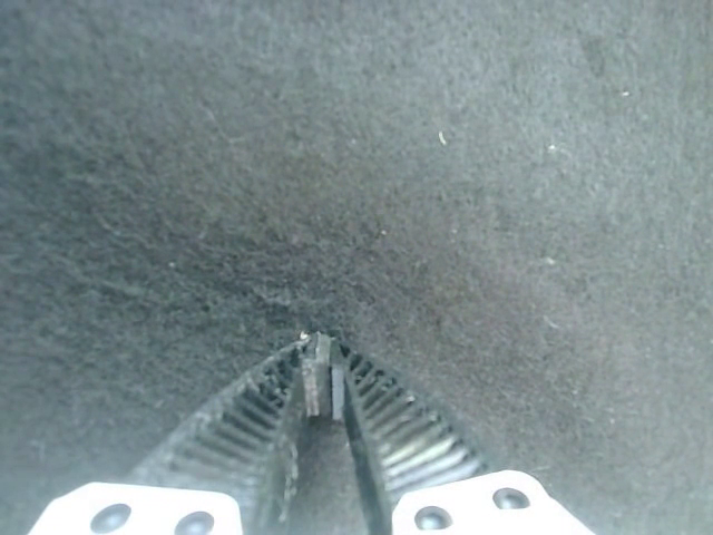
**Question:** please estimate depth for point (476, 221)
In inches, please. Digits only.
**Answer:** 5.6

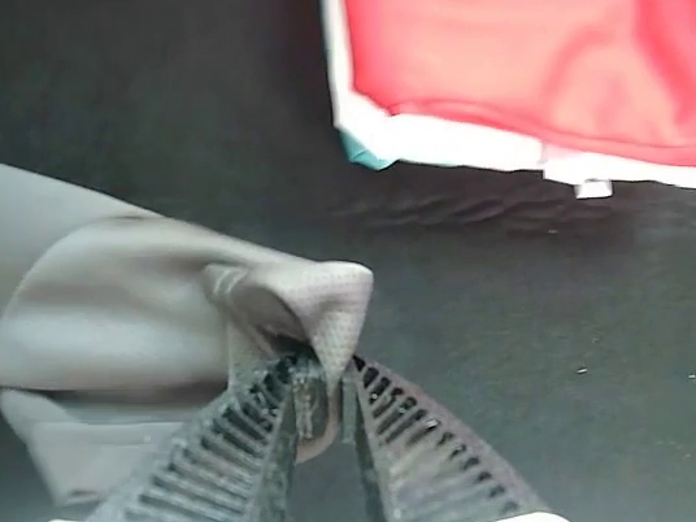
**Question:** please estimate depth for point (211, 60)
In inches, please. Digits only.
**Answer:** 10.1

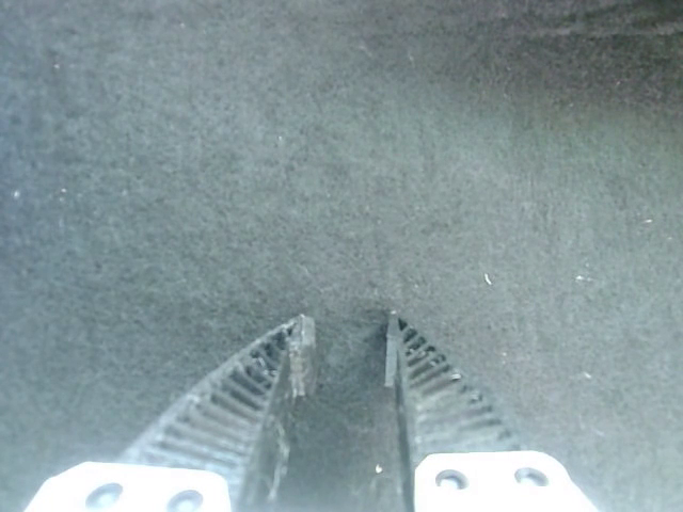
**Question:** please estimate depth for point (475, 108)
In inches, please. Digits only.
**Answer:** 6.1

